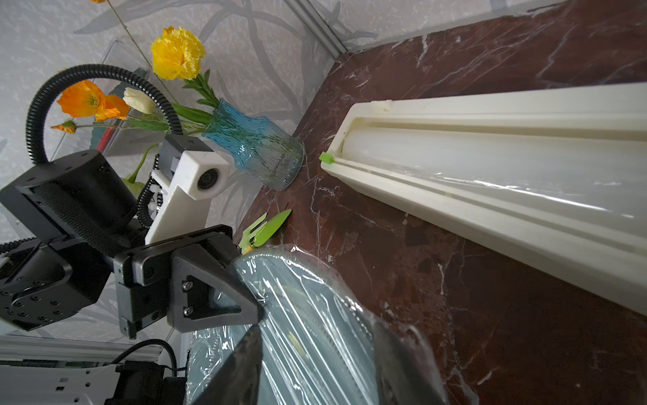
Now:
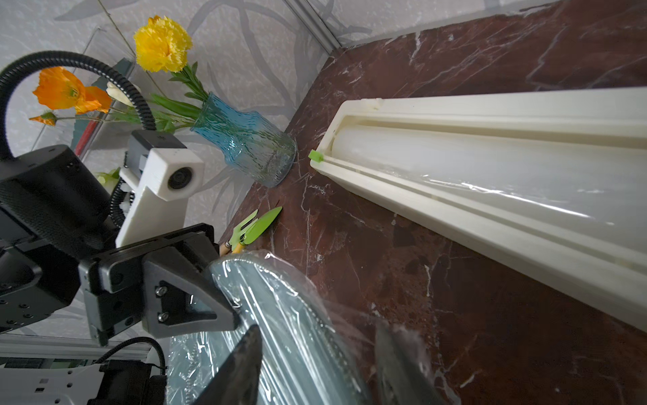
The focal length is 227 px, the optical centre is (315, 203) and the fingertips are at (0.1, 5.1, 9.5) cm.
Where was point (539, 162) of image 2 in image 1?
[554, 158]
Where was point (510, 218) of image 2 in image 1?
[526, 212]
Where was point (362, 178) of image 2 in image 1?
[374, 178]
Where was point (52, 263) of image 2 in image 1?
[81, 262]
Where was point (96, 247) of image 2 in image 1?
[125, 245]
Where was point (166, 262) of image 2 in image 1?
[193, 258]
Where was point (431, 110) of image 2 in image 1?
[442, 110]
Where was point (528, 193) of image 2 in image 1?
[544, 188]
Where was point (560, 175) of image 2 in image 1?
[575, 169]
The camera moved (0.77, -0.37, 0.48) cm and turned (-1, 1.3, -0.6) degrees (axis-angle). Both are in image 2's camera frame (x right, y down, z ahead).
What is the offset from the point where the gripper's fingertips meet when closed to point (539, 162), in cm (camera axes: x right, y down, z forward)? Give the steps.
Match in image 1: (554, 158)
Lens distortion: small
With the camera's turn undone = (554, 158) rotated by (1, -1.3, 0.6) degrees = (545, 157)
Shift in x = 545 - 539 = 6 px, too small to triangulate
Depth: about 12.8 cm
Right of the camera = (x - centre x) * depth / focal length = (539 - 315) * 12.8 / 227 = 12.6 cm
Down from the camera = (y - centre y) * depth / focal length = (162 - 203) * 12.8 / 227 = -2.3 cm
Offset = (right, down, depth) - fingertips = (12.6, -2.3, 12.8) - (0.1, 5.1, 9.5) = (12.5, -7.4, 3.3) cm
Between the fingers? no
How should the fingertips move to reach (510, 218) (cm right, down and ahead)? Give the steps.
Match in image 1: (526, 212)
Lens distortion: small
With the camera's turn undone = (526, 212) rotated by (1, -1.3, 0.6) degrees = (516, 210)
Shift in y = 210 - 218 = -8 px, too small to triangulate
Depth: about 12.3 cm
Right of the camera = (x - centre x) * depth / focal length = (510 - 315) * 12.3 / 227 = 10.6 cm
Down from the camera = (y - centre y) * depth / focal length = (218 - 203) * 12.3 / 227 = 0.8 cm
Offset = (right, down, depth) - fingertips = (10.6, 0.8, 12.3) - (0.1, 5.1, 9.5) = (10.5, -4.3, 2.8) cm
Between the fingers? no
